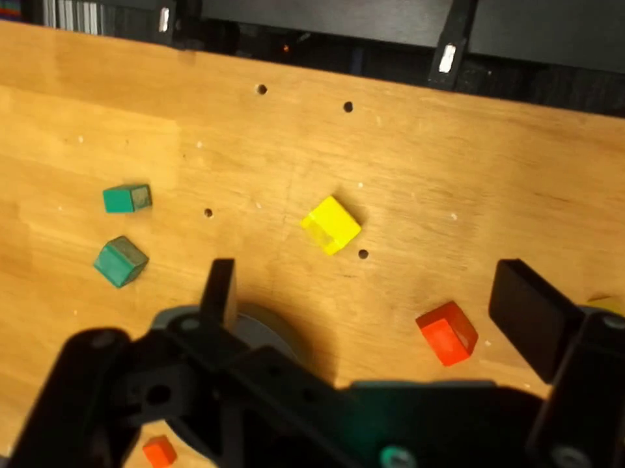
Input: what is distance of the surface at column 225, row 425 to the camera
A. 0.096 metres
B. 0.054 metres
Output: A
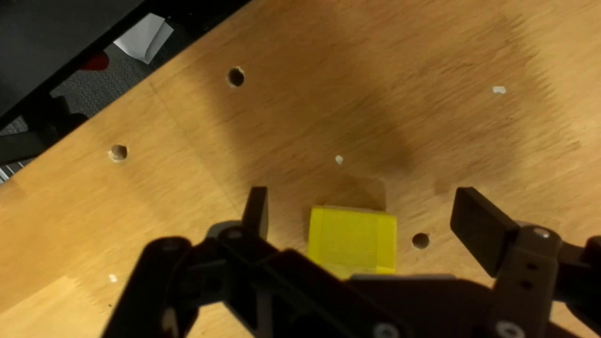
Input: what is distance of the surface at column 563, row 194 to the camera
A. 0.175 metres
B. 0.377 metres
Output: A
